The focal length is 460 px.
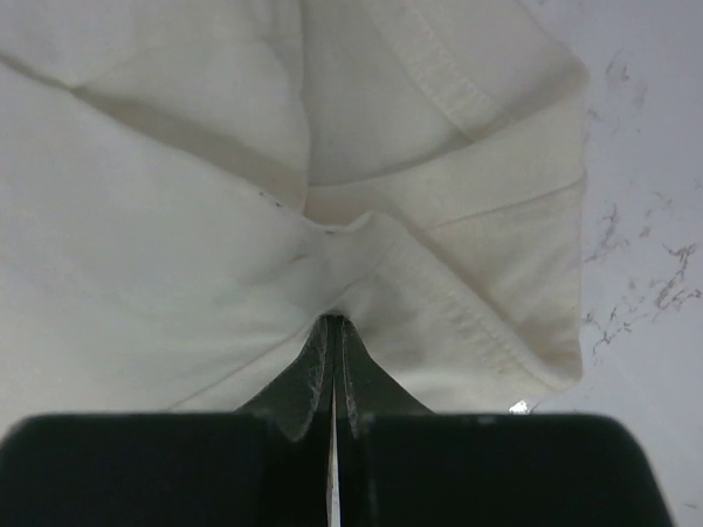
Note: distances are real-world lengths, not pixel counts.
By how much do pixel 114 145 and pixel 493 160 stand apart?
0.100 m

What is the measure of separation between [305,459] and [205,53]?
10.0 centimetres

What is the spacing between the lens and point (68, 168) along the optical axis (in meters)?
0.118

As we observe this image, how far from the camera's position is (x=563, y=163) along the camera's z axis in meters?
0.127

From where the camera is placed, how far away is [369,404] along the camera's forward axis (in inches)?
3.15

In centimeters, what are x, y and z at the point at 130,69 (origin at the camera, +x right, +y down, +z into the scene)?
(-5.4, -4.7, 11.0)

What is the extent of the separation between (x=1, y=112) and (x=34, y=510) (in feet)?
0.383

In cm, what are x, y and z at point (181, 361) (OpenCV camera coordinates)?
(-5.6, 3.2, 14.8)

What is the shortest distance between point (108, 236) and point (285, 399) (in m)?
0.079

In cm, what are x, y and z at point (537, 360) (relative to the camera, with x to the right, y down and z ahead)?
(6.2, 3.2, 15.2)

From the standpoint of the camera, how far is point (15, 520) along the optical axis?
0.029 m

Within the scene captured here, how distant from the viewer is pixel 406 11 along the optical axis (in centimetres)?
10.8

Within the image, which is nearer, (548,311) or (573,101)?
(573,101)

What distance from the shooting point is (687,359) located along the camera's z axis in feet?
0.556

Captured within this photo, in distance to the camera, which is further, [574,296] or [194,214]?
[574,296]

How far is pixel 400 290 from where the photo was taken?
0.140 m

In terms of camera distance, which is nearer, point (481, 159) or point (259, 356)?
point (481, 159)

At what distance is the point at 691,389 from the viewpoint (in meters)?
0.178

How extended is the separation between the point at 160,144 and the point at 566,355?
144 mm

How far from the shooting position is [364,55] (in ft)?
0.366

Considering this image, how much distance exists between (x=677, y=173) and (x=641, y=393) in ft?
0.296
